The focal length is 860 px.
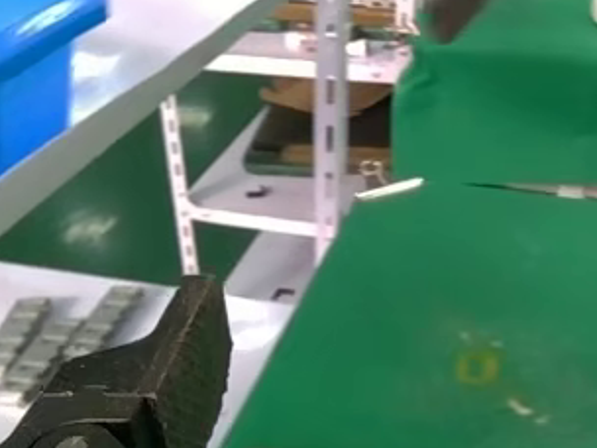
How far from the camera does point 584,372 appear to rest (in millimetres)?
644

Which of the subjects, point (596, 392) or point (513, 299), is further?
point (513, 299)

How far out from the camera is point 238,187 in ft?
6.21

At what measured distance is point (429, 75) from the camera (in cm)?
137.6

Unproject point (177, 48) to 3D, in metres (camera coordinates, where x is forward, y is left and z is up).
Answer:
(0.486, 0.063, 0.096)

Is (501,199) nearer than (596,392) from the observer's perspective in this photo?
No

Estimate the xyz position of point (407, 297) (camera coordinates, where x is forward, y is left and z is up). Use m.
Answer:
(0.742, -0.097, -0.065)

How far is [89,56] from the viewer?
1.548 feet

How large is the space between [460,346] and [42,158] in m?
0.40

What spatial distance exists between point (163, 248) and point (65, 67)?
195.1 centimetres

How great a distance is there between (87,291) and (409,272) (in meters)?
0.39

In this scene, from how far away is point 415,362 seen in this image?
0.67 meters

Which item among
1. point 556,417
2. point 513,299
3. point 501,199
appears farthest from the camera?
point 501,199

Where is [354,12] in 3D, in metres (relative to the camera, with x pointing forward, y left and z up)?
(1.614, -0.110, 0.395)

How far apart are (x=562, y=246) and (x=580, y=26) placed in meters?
0.72

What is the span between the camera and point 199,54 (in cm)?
50.5

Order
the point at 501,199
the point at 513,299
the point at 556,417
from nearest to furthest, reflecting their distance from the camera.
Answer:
the point at 556,417, the point at 513,299, the point at 501,199

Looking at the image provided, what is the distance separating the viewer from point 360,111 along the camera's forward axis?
189.6cm

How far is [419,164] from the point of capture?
142.7 cm

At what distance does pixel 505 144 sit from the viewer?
1.38 m

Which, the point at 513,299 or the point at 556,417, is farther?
the point at 513,299

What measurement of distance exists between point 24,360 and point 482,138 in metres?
0.82

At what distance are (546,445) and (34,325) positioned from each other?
55.3 centimetres
